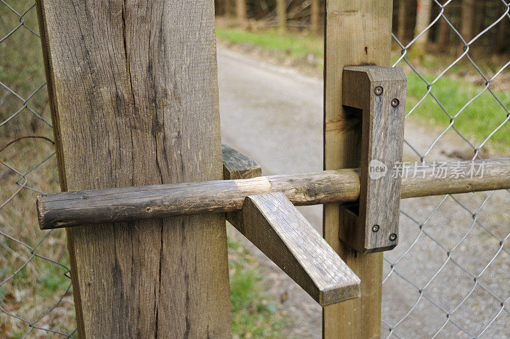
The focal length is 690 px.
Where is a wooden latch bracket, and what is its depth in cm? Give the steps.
Location: (375, 155)
Edge pixels: (373, 251), (377, 66)
Apparent span = √((377 - 373)² + (251 - 66)²) = 185 px
Real span ≈ 24.0 cm
Depth = focal length · real span / apparent span = 690 · 24.0 / 185 = 89.5 cm
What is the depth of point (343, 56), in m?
0.91
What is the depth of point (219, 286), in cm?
93.0
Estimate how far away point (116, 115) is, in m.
0.85
